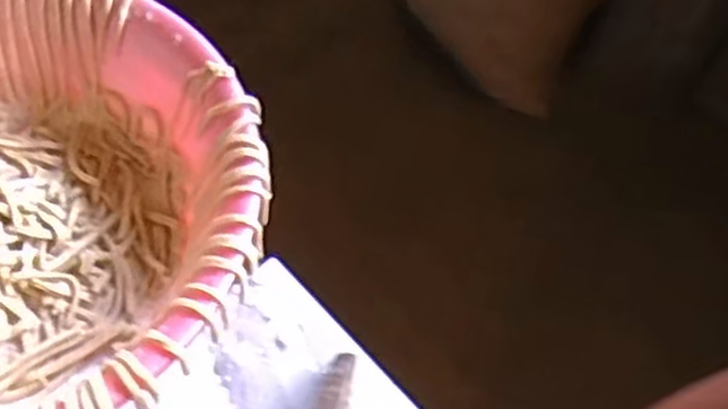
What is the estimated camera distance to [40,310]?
0.615 m

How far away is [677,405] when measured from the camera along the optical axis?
1.433 ft

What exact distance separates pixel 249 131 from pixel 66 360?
0.215m

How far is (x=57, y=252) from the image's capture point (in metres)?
0.638

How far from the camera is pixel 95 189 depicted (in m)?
0.676

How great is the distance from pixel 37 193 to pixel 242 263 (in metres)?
0.222

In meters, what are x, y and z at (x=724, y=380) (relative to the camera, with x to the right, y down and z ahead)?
(0.179, 0.087, 0.430)

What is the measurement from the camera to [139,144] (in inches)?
27.68

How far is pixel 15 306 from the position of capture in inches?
24.09

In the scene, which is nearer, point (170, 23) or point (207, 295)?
point (207, 295)

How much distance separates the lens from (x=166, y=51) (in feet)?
2.171

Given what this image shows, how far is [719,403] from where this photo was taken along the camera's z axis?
1.392 ft

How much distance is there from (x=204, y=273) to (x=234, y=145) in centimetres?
10.9

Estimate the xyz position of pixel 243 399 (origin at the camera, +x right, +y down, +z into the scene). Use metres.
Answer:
(-0.089, 0.142, 0.604)

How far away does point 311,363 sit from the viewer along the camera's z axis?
624 mm

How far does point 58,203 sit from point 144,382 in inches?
9.22

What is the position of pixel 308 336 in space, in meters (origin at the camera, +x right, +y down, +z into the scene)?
(-0.044, 0.101, 0.638)

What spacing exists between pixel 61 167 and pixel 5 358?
17.4 cm

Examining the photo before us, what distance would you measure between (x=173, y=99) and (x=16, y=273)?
18.3cm
